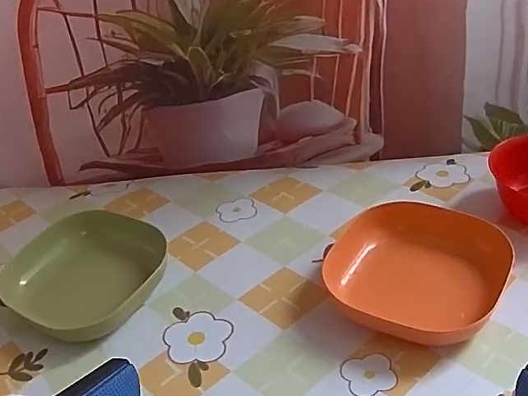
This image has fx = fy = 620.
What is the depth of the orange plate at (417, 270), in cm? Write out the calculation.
Actual size ≈ 14.9 cm
Edges: (336, 241), (497, 298)
Size in the image = √((497 - 336)² + (298 - 241)²) = 171 px
Distance from the camera = focal length · actual size / size in the image = 620 · 14.9 / 171 = 54.0 cm
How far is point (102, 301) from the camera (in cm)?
53.2
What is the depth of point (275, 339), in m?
0.492
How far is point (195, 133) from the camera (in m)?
0.721
